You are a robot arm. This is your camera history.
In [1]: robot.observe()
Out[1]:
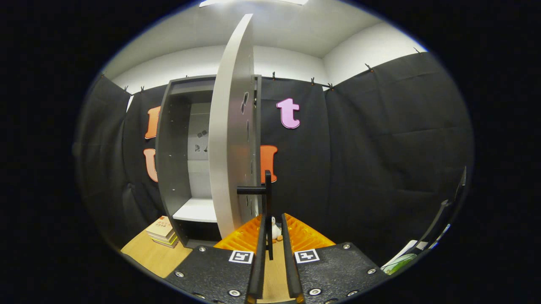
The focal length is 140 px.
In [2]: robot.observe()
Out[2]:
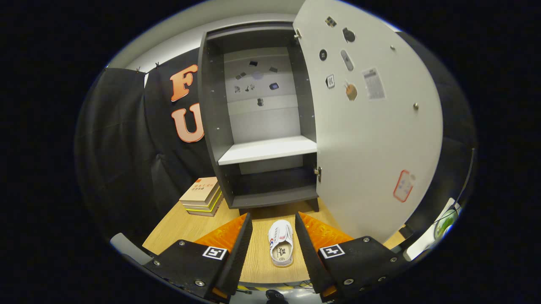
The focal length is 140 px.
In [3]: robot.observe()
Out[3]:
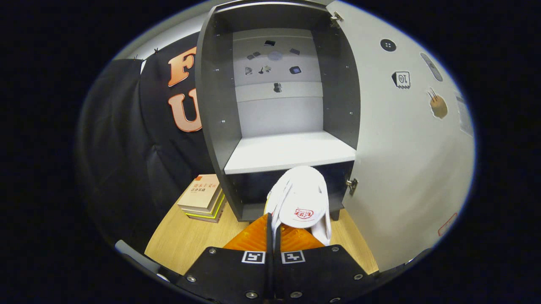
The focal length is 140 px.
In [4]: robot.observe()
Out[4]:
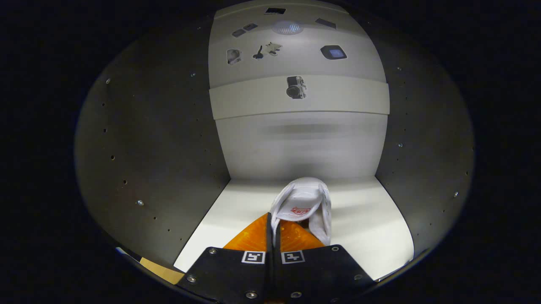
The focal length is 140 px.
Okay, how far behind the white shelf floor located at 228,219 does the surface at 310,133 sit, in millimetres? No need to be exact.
Measured from the camera, the surface at 310,133 sits behind the white shelf floor located at 228,219 by 32 mm.
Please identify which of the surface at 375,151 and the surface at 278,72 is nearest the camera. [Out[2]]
Between the surface at 375,151 and the surface at 278,72, the one more in the foreground is the surface at 375,151.
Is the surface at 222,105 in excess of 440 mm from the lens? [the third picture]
No.
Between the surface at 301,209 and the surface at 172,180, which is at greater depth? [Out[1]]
When the surface at 301,209 and the surface at 172,180 are compared by camera distance, the farther is the surface at 301,209.
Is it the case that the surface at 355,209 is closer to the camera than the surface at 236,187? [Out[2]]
Yes.
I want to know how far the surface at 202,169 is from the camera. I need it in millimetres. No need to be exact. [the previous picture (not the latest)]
Along the camera's viewing axis, the surface at 202,169 is 782 mm out.
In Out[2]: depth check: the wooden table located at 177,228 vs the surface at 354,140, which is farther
Between the surface at 354,140 and the wooden table located at 177,228, the one that lies farther from the camera is the wooden table located at 177,228.
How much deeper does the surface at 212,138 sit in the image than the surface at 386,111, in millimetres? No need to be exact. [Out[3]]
The range offset of the surface at 212,138 beyond the surface at 386,111 is 98 mm.
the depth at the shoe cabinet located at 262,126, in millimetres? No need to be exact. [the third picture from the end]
The z-distance from the camera to the shoe cabinet located at 262,126 is 660 mm.
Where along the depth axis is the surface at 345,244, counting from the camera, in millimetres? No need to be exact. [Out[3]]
The distance between the lens and the surface at 345,244 is 310 mm.
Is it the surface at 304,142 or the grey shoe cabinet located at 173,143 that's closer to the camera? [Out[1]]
Checking the surface at 304,142 against the grey shoe cabinet located at 173,143, the one with less depth is the grey shoe cabinet located at 173,143.
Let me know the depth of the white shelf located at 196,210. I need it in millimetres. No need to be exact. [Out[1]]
The camera sees the white shelf located at 196,210 at a depth of 493 mm.
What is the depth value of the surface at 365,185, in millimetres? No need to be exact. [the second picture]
The surface at 365,185 lies at roughly 213 mm from the camera.
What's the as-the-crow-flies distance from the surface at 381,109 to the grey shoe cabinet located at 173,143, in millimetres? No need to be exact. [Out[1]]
The surface at 381,109 and the grey shoe cabinet located at 173,143 sit about 1171 mm from each other.
